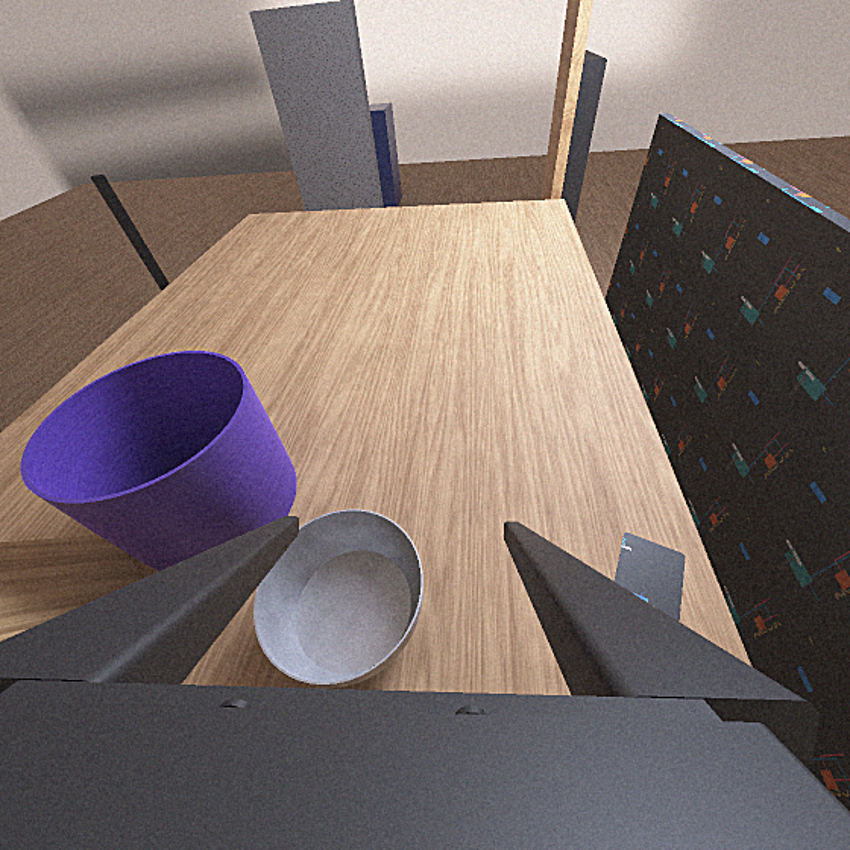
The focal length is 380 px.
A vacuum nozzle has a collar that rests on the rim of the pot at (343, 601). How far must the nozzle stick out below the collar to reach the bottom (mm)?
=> 54 mm
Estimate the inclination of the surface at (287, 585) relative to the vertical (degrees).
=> 20 degrees
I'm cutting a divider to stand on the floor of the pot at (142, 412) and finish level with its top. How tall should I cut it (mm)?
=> 144 mm
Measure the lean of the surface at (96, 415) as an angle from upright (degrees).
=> 0 degrees
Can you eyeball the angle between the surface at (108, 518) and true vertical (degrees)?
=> 0 degrees
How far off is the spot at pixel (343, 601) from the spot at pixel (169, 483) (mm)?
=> 179 mm
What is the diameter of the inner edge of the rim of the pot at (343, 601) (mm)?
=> 133 mm
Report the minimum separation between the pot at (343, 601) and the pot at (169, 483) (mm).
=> 54 mm
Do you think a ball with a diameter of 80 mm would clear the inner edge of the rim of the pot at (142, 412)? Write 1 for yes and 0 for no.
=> 1
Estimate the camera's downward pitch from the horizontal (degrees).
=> 47 degrees
